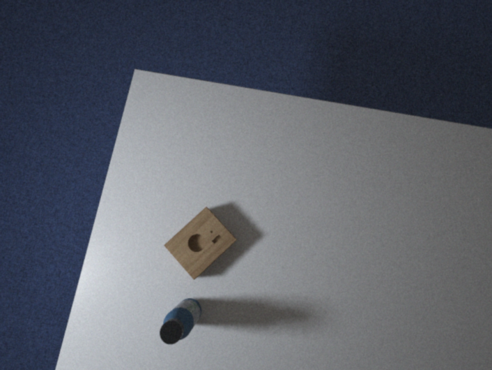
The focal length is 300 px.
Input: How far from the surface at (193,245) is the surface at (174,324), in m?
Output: 0.147 m
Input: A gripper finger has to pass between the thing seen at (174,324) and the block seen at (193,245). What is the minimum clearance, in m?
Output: 0.036 m
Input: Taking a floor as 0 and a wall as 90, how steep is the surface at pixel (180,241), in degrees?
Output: 0°
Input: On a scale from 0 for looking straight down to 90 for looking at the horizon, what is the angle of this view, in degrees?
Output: 10°
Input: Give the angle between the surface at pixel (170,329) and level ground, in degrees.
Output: 0°
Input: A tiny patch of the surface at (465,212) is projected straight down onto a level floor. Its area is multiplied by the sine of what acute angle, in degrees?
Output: 90°
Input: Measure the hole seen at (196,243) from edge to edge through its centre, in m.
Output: 0.030 m
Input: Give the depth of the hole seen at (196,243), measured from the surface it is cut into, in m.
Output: 0.013 m
